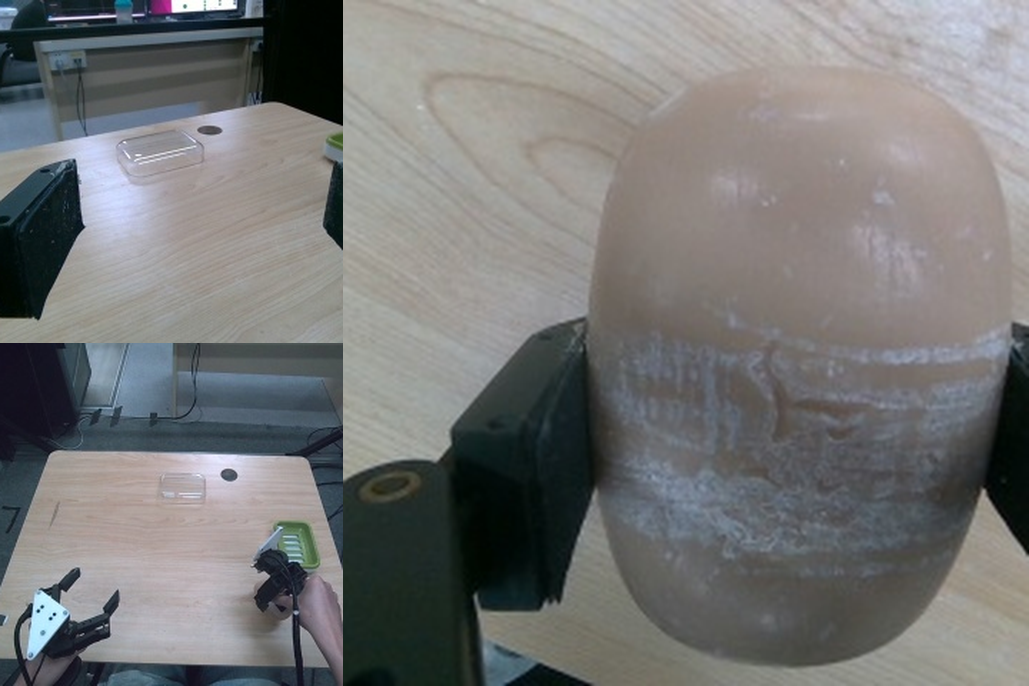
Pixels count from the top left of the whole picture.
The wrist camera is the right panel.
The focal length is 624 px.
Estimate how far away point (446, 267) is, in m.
0.131
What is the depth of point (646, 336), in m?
0.073
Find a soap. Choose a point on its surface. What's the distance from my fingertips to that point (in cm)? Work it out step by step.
Where the fingertips would meet: at (797, 379), depth: about 11.2 cm
Soap: at (801, 355), depth: about 7.0 cm
Ahead = object depth - fingertip depth = 7.0 - 11.2 = -4.2 cm
Right of the fingertips: about -0.3 cm
Down from the fingertips: about -0.5 cm
Distance = sqrt(ahead^2 + right^2 + down^2) = sqrt((-4.2)^2 + (-0.3)^2 + (-0.5)^2) = 4.2 cm
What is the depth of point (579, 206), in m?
0.126
